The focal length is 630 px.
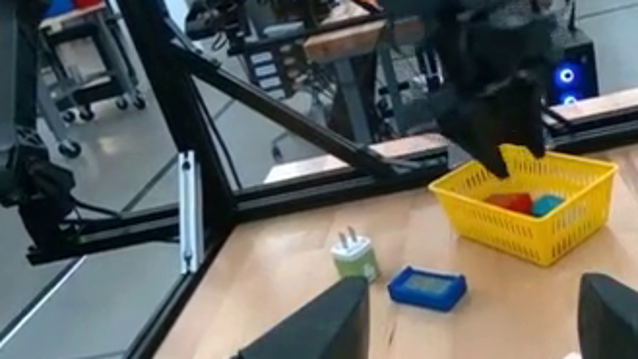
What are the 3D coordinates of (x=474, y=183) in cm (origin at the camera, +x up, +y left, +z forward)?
(-0.4, -16.5, 65.1)

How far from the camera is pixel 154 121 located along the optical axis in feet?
16.079

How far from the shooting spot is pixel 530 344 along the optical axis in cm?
44.7

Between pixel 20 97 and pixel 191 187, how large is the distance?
0.790 ft

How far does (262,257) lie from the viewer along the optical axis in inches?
28.85

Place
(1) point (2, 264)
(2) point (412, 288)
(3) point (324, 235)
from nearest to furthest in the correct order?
(2) point (412, 288)
(3) point (324, 235)
(1) point (2, 264)

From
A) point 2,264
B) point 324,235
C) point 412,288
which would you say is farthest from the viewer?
point 2,264

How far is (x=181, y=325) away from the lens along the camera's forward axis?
65.0cm

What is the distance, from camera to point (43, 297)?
9.774 feet

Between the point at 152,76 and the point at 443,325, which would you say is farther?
the point at 152,76

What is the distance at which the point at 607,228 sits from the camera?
555 millimetres

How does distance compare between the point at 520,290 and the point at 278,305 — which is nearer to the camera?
the point at 520,290

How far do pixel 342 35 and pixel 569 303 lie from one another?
1663 millimetres

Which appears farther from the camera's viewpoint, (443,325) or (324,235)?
(324,235)

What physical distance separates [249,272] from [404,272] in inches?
8.15

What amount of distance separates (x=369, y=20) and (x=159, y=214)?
139.1 centimetres

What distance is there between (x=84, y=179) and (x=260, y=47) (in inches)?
90.34

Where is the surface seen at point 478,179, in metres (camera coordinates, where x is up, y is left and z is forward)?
(0.000, -0.170, 0.651)

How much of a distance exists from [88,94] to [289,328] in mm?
5934

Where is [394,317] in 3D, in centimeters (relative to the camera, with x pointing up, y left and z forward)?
(-11.9, -6.7, 54.0)

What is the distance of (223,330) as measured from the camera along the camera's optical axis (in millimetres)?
610

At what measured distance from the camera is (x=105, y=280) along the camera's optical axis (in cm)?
298.4

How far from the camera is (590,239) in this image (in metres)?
0.547
